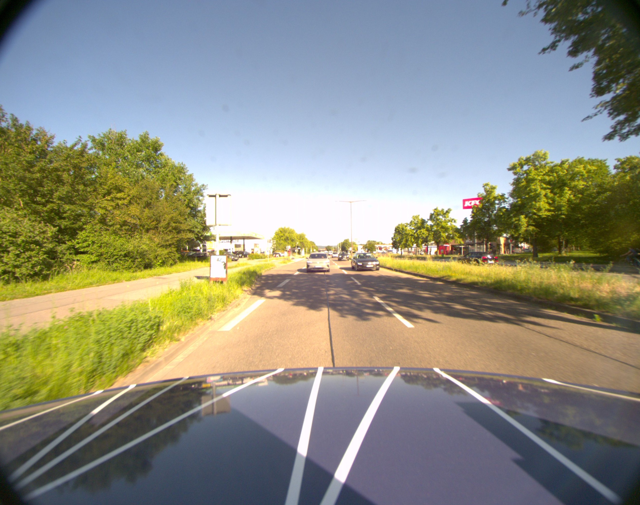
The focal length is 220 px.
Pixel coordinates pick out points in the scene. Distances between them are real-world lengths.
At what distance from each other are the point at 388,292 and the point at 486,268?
249 inches

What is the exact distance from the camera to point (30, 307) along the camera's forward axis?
21.1 ft

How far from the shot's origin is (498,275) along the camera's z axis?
31.5ft

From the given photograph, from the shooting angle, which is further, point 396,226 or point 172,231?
point 396,226

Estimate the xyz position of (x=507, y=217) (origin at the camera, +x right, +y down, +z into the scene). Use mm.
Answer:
(22746, -4531, 27458)

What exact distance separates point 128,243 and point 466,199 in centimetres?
6692

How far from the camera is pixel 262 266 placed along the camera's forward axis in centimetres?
2138

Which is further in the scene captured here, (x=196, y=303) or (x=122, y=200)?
(x=122, y=200)

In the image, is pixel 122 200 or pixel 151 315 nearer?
pixel 151 315

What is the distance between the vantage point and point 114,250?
12.5 meters

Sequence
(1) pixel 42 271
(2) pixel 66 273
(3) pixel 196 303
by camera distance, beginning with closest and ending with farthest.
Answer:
(3) pixel 196 303 → (1) pixel 42 271 → (2) pixel 66 273

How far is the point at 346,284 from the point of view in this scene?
11463 millimetres

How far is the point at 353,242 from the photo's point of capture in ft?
151

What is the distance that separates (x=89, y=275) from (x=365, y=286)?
1311 cm

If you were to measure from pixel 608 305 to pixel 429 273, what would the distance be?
7544 millimetres

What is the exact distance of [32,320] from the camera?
528 centimetres

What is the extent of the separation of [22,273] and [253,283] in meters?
8.06

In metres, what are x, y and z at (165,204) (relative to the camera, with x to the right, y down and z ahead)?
(-12.63, -4.07, 18.23)

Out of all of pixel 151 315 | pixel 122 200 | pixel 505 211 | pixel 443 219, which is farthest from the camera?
pixel 443 219

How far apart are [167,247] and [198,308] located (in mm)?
17398

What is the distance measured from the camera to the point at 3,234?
7.67m

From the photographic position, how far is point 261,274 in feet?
55.2

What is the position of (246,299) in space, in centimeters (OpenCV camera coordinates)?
(-274, 164, 819)
